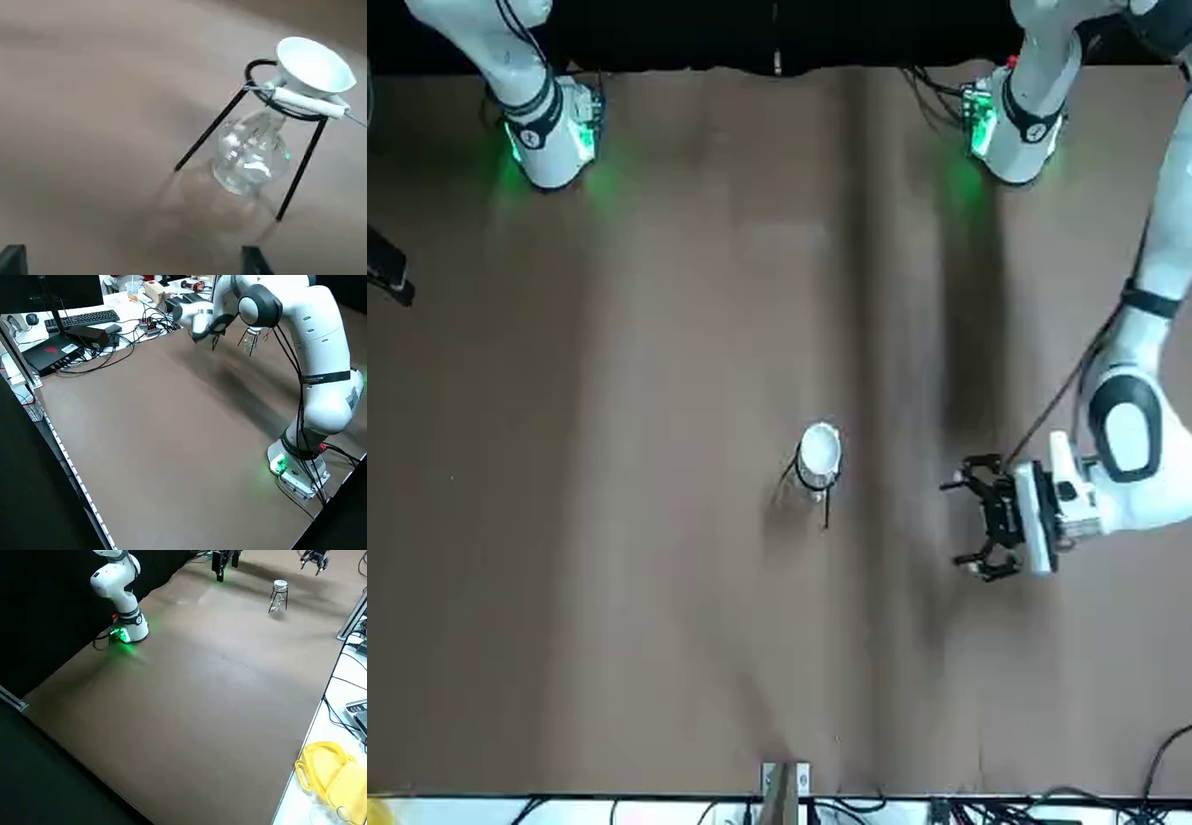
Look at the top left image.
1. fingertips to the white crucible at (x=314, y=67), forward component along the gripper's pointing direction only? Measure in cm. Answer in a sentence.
In the pointing direction, the distance still to close between the jaws and the white crucible at (x=314, y=67) is 14.4 cm.
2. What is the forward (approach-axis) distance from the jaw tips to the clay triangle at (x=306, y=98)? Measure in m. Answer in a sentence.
Only counting the approach direction, the clay triangle at (x=306, y=98) is forward of the fingertip plane by 0.130 m.
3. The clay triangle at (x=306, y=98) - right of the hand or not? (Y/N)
Y
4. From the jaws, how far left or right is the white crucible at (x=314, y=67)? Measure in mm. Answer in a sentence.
For the fingers to line up with the white crucible at (x=314, y=67), the hand should shift 130 mm to the right.
